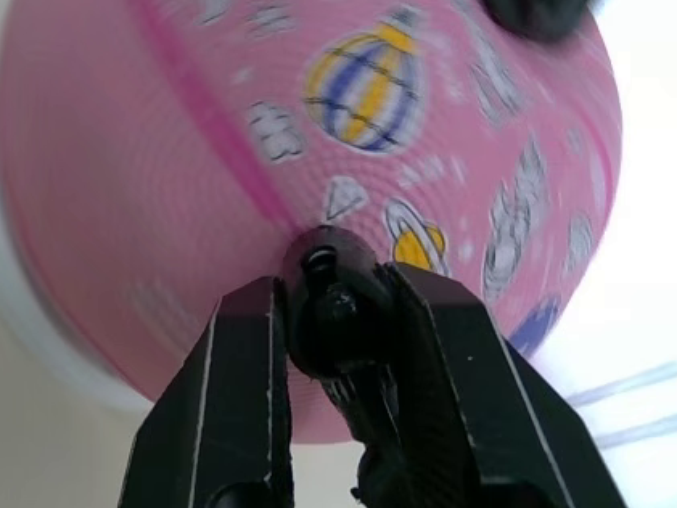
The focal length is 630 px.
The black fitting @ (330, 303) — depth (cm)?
8.8
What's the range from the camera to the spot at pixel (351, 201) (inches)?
4.4
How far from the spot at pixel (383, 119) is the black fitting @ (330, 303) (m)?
0.043
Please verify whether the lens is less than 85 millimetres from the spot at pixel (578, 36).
No
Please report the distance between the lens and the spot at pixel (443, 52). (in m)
0.125
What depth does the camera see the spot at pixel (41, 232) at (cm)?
12.9
